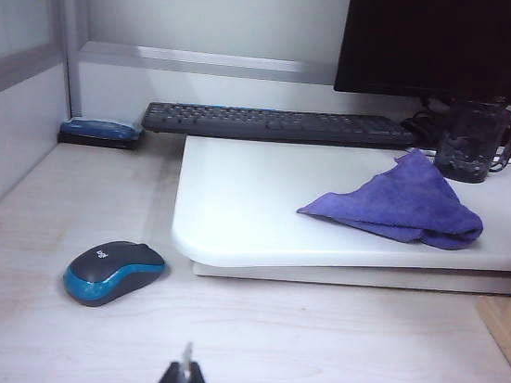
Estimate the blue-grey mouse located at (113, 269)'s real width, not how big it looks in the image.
About 0.050 metres

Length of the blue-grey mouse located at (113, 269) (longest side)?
About 0.085 metres

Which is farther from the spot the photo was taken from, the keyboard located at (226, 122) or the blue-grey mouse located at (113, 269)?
The keyboard

